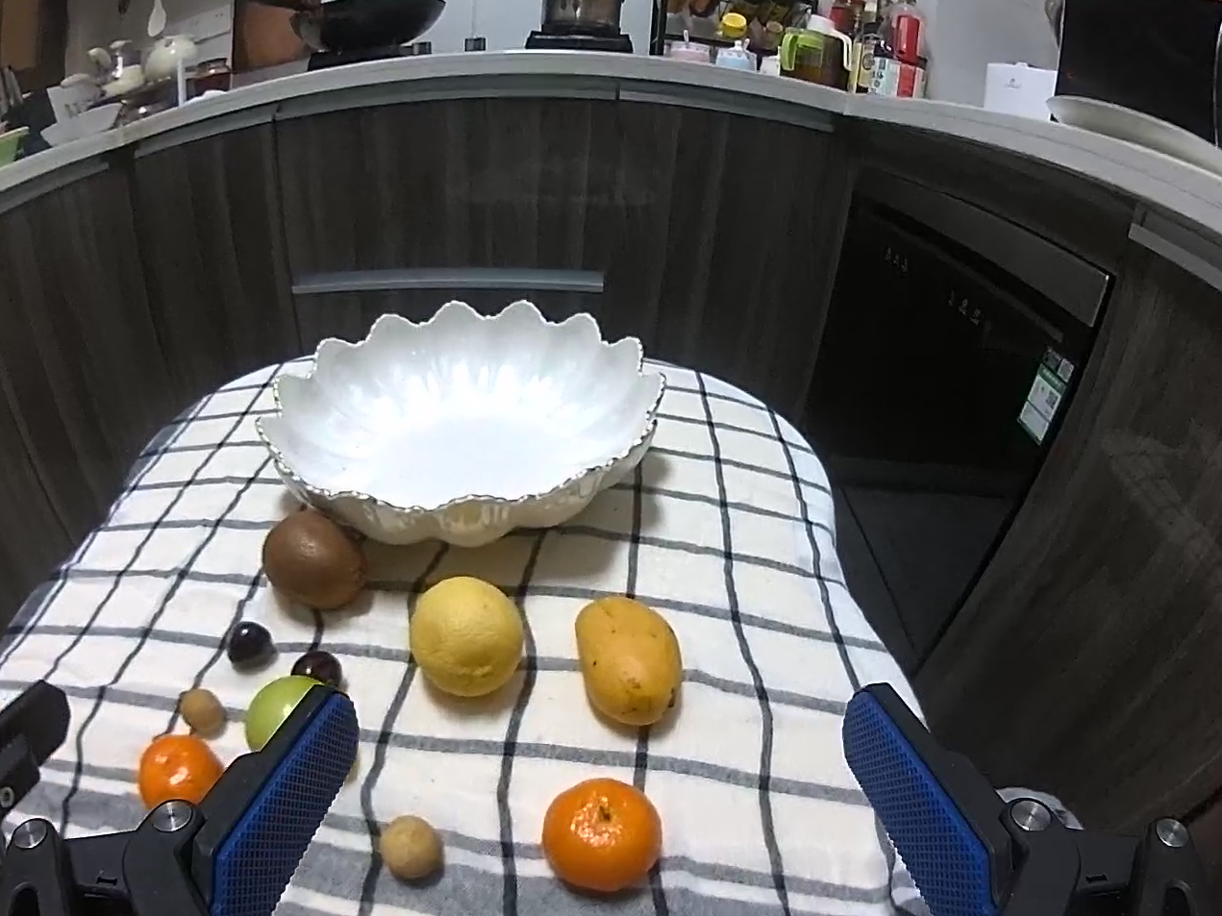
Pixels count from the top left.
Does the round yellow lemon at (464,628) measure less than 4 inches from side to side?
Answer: yep
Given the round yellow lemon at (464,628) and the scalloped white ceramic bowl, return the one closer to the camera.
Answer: round yellow lemon
